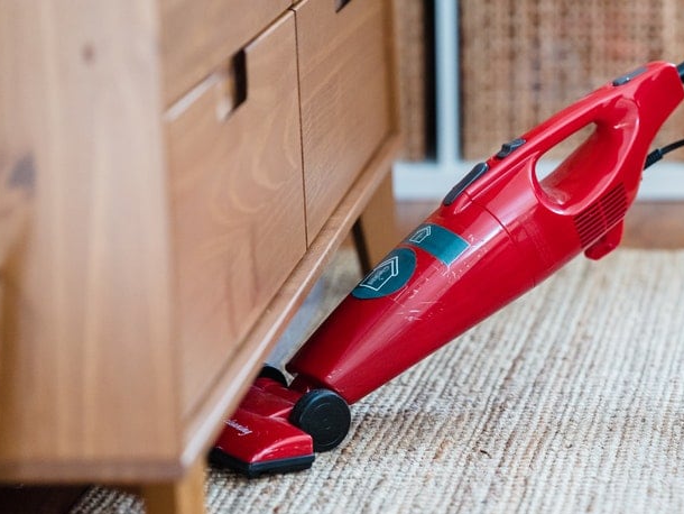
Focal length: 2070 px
> What's the straight distance from the vacuum cleaner body at (x=461, y=267) over to the vacuum cleaner handle at (x=579, y=174) (m)? Digits only.
0.16
> Now find how far the cabinet drawer at (x=233, y=201) is from the spot at pixel (x=5, y=336). Use m. Digits only.
0.25
> What's the depth of the spot at pixel (x=8, y=62) in this frame (m)? Digits only.
1.49
> please estimate depth for the spot at pixel (x=145, y=304)
Use m. Digits only.
1.51
> Compare the depth of the vacuum cleaner body at (x=461, y=267) and the cabinet drawer at (x=233, y=201). Which is farther?
vacuum cleaner body
> Is the vacuum cleaner handle at (x=579, y=174) less than 1.3 meters away from where the picture was taken? Yes or no?
no
> I want to know how far the spot at pixel (x=501, y=436) is from the camera. Use m. Digits only.
2.01
> Give the depth of the spot at pixel (x=5, y=336) relative to the camera. Use m. Digits only.
1.52
